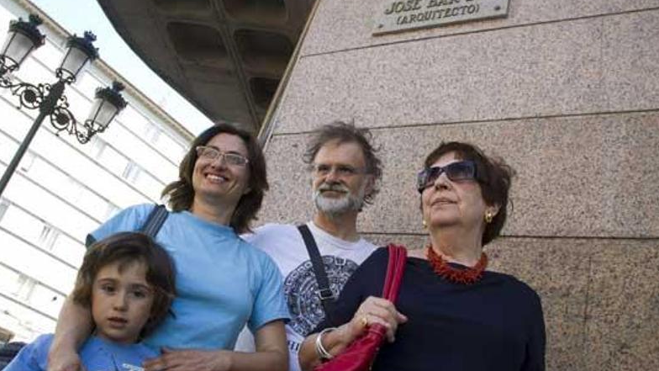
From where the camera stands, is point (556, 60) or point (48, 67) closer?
point (556, 60)

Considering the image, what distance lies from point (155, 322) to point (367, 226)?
183 cm

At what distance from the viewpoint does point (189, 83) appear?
32.8 ft

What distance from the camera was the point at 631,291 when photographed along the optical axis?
2.96 meters

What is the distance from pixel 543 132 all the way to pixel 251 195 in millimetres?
1785

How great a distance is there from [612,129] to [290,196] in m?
1.98

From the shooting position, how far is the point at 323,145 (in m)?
3.17

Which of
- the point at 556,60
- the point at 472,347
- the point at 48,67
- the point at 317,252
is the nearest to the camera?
the point at 472,347

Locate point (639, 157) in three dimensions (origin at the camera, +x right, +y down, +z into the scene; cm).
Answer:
(163, -15, 334)

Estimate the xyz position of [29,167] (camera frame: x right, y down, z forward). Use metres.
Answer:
(-19.21, -1.13, 41.37)

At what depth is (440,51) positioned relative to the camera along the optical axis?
440 cm

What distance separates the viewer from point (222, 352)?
222cm

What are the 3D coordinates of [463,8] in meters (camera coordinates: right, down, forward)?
(0.94, -1.24, 4.48)

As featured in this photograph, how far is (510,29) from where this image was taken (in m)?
4.22

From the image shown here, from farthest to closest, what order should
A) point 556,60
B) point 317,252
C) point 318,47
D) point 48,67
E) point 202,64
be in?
point 48,67
point 202,64
point 318,47
point 556,60
point 317,252

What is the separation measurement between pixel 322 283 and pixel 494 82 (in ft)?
6.61

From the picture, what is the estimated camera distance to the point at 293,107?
4.70 metres

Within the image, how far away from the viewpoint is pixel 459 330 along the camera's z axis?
2.04 metres

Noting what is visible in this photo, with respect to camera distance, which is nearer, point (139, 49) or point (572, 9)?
point (572, 9)

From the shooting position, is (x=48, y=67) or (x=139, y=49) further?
(x=48, y=67)

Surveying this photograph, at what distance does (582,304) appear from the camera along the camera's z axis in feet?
9.91

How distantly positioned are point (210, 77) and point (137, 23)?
1.30m

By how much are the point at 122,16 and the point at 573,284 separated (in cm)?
754
